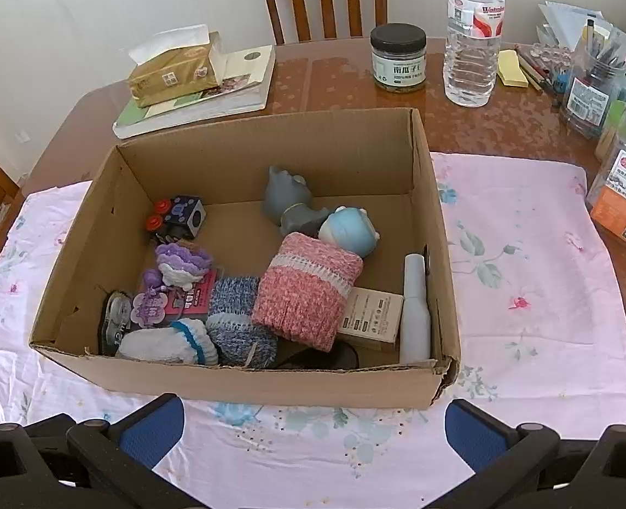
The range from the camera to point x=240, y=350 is 0.287 m.
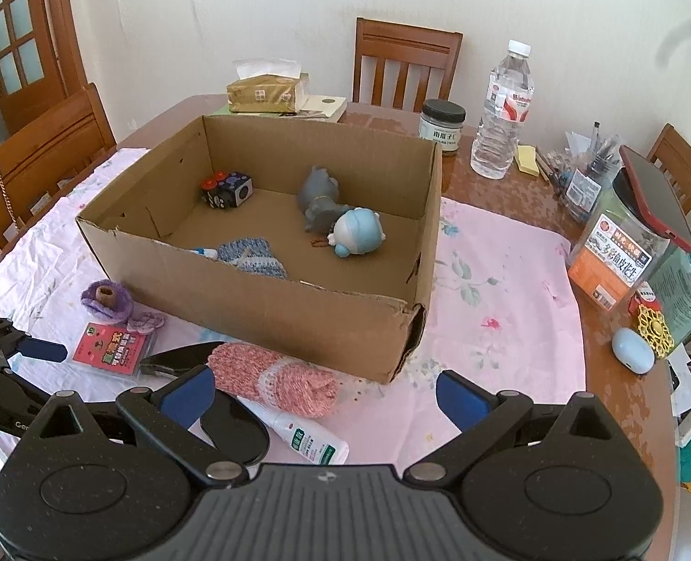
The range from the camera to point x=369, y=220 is 0.324 m.
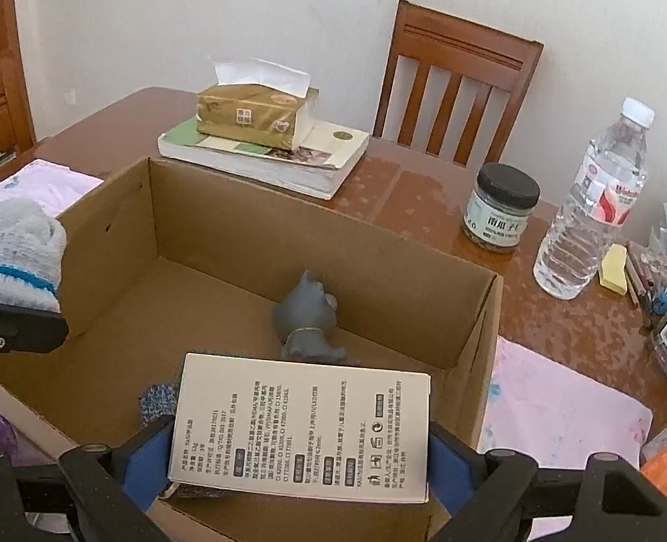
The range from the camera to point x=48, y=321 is 0.161 m.
